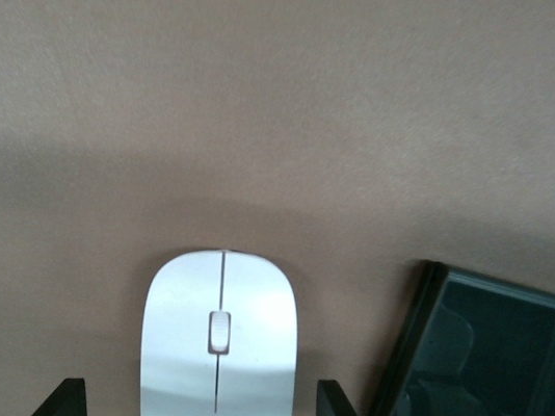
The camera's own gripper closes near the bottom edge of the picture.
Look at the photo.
wrist-cam fingertip alignment to the white mouse near column 218, row 369 (metres; positive means right and up): [0.008, 0.026]
